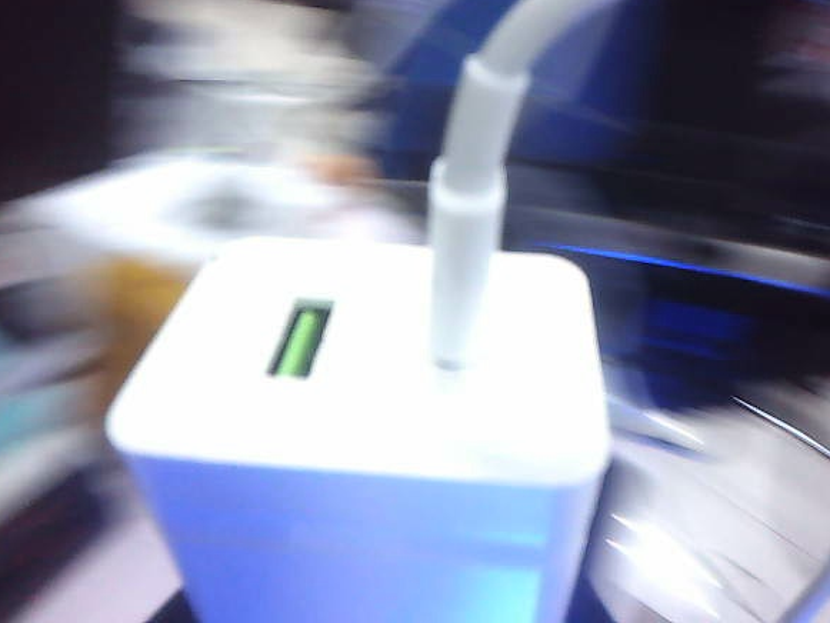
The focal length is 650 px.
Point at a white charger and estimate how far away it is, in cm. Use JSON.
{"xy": [373, 437], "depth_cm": 5.5}
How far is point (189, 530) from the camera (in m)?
0.062
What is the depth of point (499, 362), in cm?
6.2
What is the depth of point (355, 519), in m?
0.059
